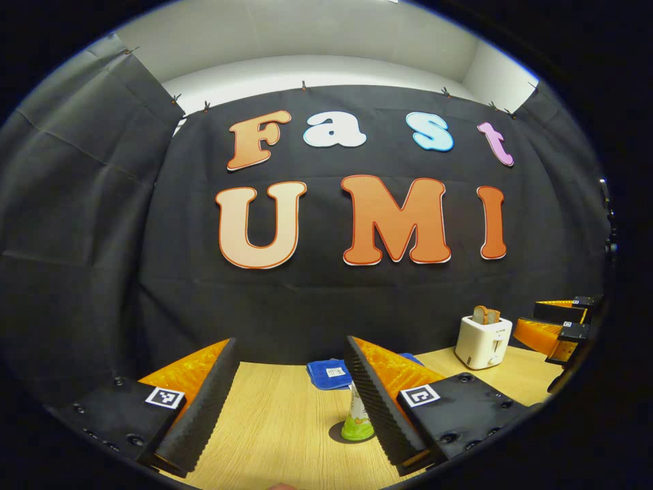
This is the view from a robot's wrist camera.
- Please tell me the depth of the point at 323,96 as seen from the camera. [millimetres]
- Around 709 millimetres.
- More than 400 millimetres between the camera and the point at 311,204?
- Yes.
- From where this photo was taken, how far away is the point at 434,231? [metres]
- It's roughly 0.616 metres from the lens.
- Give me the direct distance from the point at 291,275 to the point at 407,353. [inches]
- It's about 18.0 inches.
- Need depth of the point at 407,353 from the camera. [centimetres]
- It's 56.5 centimetres away.
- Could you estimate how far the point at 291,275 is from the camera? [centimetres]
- It's roughly 60.5 centimetres from the lens.
